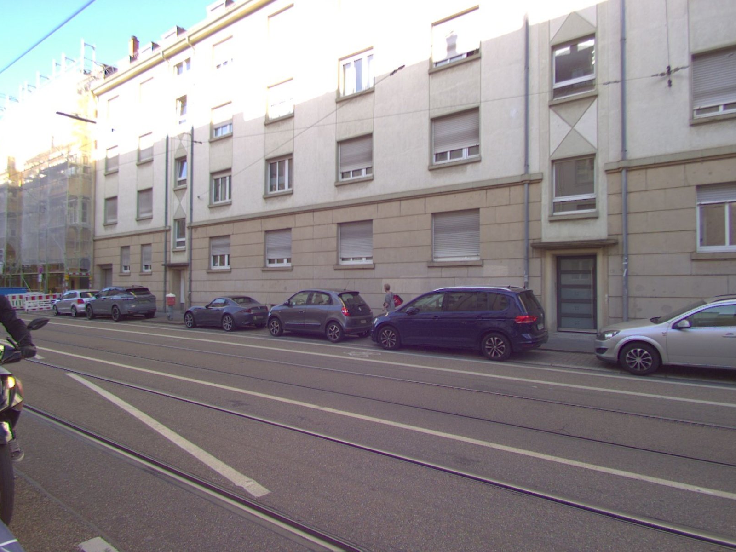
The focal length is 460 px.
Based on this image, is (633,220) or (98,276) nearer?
(633,220)

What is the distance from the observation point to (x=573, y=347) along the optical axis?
1184cm

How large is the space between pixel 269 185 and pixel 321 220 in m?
3.85

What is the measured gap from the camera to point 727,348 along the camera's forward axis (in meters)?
8.35

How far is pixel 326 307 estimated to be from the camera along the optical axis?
44.7 ft

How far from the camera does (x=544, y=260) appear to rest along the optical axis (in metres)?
13.8

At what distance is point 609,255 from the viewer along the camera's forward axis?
42.4 ft

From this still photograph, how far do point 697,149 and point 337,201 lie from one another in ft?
36.9

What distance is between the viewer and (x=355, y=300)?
47.1ft

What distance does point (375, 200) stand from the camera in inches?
670

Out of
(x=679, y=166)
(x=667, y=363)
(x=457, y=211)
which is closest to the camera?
(x=667, y=363)

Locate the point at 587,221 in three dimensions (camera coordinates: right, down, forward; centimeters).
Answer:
(607, -147, 1326)

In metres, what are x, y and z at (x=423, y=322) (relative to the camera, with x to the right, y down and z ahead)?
(1.36, 1.13, 11.54)

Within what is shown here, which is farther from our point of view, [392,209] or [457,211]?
[392,209]

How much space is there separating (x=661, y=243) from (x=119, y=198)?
93.2 feet

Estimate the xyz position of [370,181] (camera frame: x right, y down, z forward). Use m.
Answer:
(0.05, -3.46, 17.27)

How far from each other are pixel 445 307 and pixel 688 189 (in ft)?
22.0

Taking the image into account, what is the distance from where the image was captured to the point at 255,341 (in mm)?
13615

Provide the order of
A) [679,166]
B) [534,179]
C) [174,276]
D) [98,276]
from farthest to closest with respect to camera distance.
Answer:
[98,276]
[174,276]
[534,179]
[679,166]

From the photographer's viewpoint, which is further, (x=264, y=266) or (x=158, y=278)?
(x=158, y=278)

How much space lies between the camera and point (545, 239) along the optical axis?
13.8m

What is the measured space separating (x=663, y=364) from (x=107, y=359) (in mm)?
10768

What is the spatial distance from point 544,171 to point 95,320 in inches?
832
